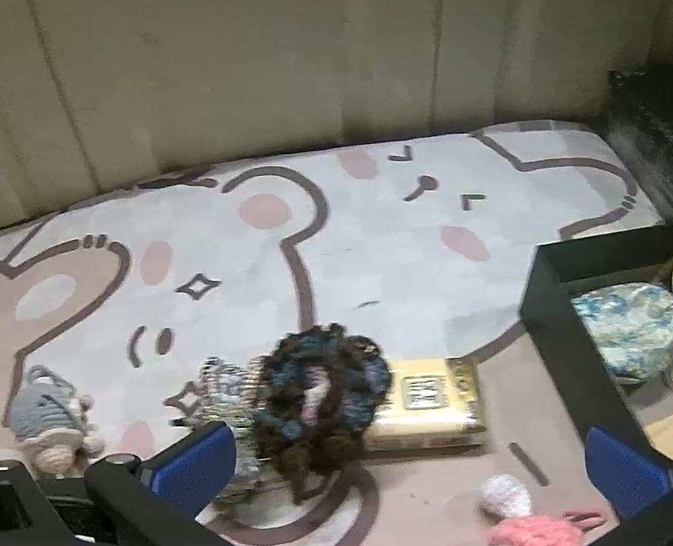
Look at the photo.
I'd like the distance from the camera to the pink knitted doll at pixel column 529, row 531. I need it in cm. 22.8 centimeters.
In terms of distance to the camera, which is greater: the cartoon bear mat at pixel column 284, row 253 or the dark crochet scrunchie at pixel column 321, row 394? The cartoon bear mat.
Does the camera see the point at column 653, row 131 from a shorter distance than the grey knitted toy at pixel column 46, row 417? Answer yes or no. No.
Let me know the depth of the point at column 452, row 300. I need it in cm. 39.0 centimeters.
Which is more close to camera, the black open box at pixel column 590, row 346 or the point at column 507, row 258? The black open box at pixel column 590, row 346.
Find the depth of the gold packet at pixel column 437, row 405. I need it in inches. 12.0 inches.
